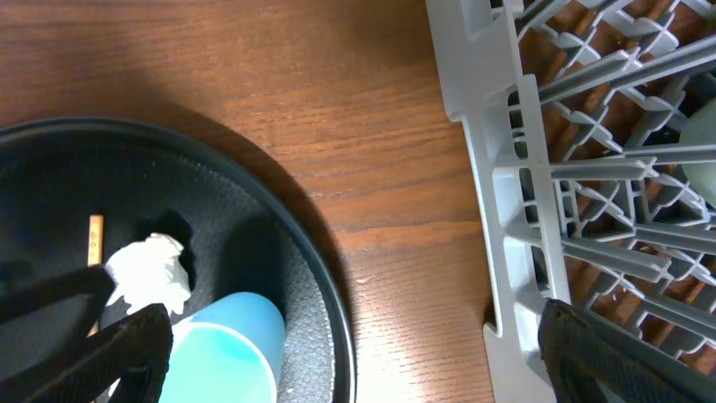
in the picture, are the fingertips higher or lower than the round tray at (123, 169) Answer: lower
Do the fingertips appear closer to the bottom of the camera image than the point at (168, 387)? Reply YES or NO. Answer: NO
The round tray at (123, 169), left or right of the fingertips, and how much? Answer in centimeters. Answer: left 16.8
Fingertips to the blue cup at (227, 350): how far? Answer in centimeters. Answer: 20.6
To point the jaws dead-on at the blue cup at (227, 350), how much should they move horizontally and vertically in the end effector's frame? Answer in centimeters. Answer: left 9.3 and down 13.8
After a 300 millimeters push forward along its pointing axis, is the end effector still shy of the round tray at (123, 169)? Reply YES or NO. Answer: NO
